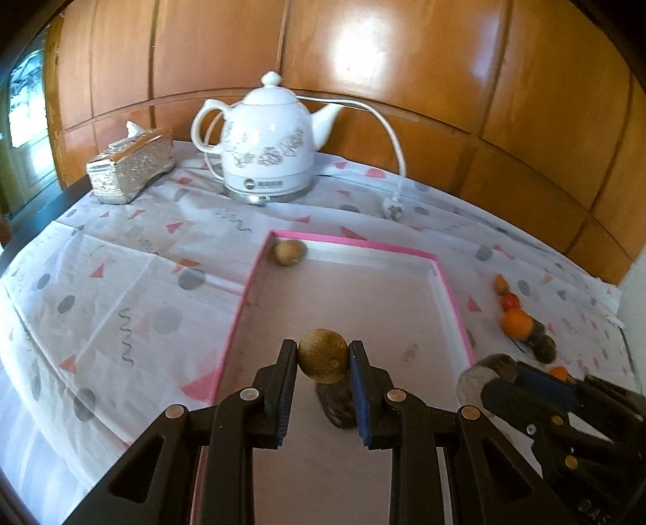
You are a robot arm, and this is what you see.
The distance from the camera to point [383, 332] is 21.3cm.
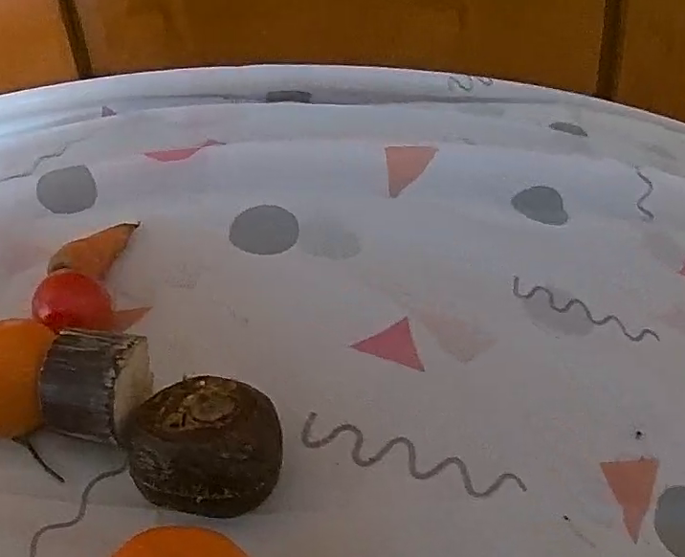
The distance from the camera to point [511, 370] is 20.1cm.
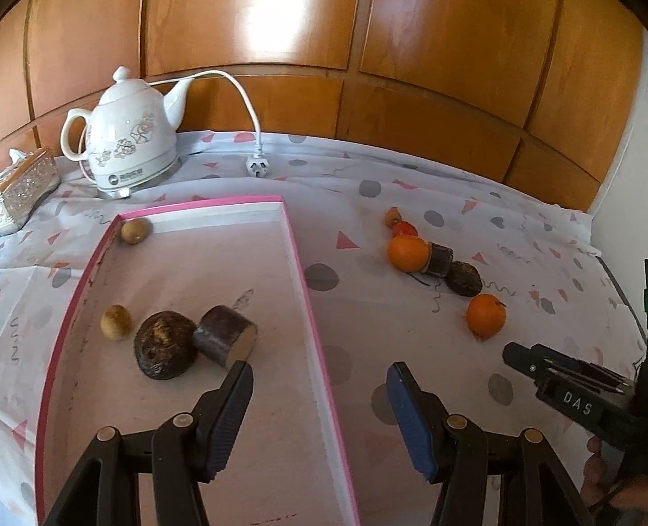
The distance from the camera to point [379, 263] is 27.3cm.
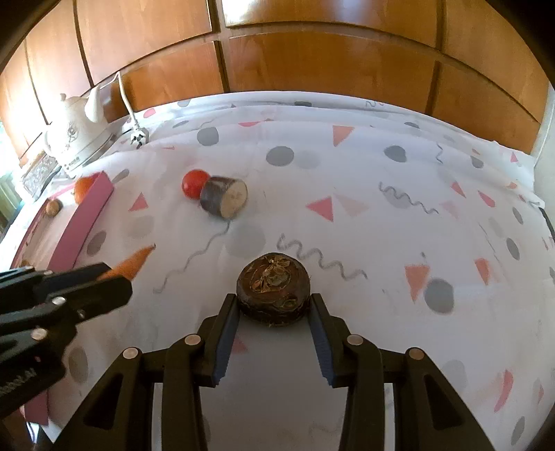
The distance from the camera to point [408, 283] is 12.7cm.
